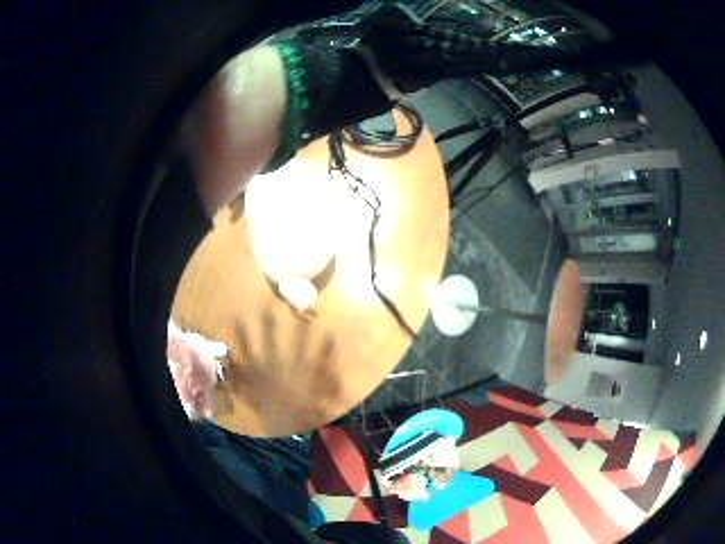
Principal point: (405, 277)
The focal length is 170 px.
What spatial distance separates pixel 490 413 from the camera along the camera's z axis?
0.933 metres

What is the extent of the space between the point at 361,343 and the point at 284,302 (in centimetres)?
11.7

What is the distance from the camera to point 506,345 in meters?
1.359

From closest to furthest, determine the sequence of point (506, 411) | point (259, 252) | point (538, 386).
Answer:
point (259, 252) → point (506, 411) → point (538, 386)

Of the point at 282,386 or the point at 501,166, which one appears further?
the point at 501,166

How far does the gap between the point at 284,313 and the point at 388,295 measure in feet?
0.472

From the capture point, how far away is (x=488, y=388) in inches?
50.10

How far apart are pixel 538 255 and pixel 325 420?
198.0 centimetres

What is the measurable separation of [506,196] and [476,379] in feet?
6.004

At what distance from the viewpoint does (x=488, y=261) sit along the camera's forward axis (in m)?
1.316

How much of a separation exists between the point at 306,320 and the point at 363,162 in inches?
9.63

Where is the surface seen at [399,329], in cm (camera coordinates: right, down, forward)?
(-0.8, 7.6, 24.6)

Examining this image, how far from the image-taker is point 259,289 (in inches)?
7.04

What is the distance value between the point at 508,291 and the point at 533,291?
330 millimetres

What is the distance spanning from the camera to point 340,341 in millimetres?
215

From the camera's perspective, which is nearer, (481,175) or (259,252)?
(259,252)

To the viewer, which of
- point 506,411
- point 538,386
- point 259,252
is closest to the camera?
point 259,252

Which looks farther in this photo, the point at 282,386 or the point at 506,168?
the point at 506,168

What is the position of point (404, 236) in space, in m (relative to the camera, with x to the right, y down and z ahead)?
(-0.002, -0.060, 0.246)

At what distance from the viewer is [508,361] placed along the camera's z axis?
4.382ft

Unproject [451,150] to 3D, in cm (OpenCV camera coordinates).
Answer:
(39.7, -108.9, 121.5)

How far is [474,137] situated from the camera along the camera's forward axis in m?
1.290

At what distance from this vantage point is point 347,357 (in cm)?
21.8
